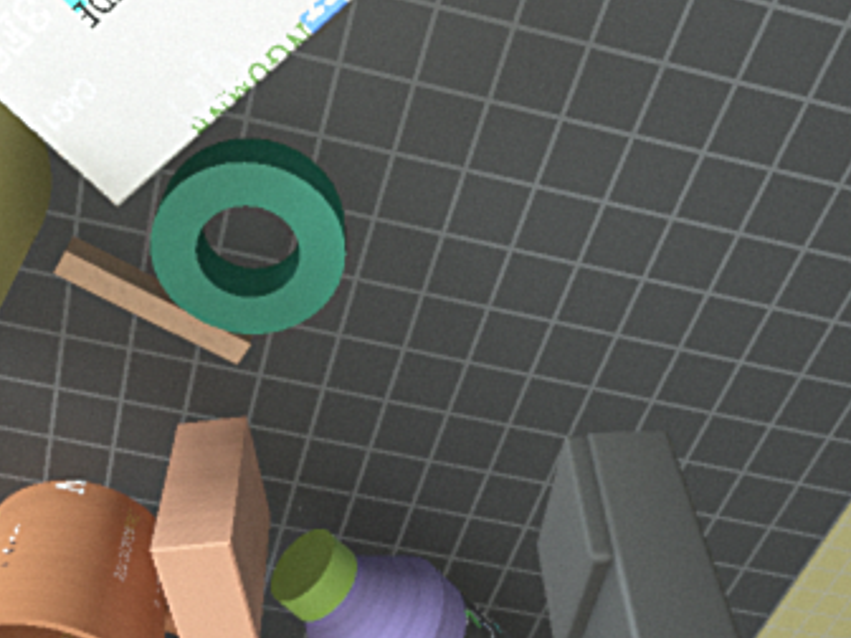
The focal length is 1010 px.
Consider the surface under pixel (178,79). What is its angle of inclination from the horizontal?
Approximately 0 degrees
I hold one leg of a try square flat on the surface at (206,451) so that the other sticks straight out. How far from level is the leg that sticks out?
Approximately 0 degrees
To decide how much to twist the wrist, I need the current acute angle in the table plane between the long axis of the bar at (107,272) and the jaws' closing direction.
Approximately 33 degrees
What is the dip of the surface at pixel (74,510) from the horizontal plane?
Approximately 85 degrees
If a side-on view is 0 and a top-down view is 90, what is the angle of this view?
Approximately 57 degrees
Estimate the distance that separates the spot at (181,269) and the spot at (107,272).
Approximately 3 cm
